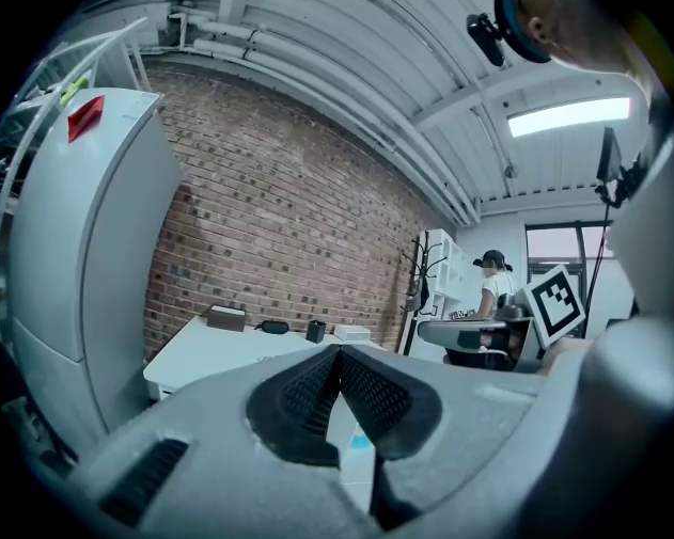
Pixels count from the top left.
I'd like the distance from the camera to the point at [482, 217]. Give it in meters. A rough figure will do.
2.1 metres.
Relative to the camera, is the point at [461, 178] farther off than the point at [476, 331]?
Yes.
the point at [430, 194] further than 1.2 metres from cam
Yes.
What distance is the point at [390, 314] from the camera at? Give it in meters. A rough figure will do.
1.6 metres.
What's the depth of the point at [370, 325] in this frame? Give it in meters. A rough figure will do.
1.4 metres.
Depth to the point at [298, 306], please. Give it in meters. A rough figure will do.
1.1 metres.
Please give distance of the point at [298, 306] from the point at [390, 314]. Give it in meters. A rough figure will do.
1.0 metres.
